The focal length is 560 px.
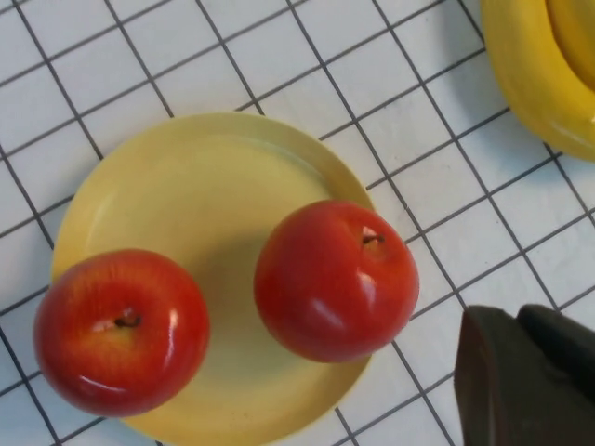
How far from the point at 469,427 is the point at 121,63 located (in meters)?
0.326

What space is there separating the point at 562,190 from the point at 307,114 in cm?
16.2

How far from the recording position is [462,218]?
0.341 metres

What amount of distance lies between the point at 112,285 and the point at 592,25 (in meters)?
0.291

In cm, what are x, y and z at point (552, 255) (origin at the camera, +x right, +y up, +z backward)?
(15.5, -1.5, -34.0)

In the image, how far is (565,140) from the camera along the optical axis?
1.043 feet

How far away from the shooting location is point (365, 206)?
1.081ft

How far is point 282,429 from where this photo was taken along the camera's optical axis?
1.032ft

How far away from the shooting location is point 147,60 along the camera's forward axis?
347 mm

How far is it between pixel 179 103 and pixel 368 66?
0.119m

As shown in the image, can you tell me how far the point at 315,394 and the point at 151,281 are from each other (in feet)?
0.398

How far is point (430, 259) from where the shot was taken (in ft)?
1.109

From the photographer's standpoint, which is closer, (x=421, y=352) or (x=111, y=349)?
(x=111, y=349)

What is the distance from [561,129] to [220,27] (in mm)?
209

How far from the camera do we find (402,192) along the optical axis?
343 millimetres

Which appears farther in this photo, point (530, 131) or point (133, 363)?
point (530, 131)

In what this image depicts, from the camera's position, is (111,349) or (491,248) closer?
(111,349)

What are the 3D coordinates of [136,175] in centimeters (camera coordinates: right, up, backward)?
(-9.3, 3.3, -33.3)

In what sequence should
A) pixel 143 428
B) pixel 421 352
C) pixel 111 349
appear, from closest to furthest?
pixel 111 349 → pixel 143 428 → pixel 421 352

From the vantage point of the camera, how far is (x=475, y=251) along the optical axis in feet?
1.113

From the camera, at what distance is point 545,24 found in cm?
31.4

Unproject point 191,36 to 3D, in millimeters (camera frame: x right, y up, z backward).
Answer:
(-63, 120, -349)

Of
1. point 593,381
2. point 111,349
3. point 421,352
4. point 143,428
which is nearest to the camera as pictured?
point 593,381
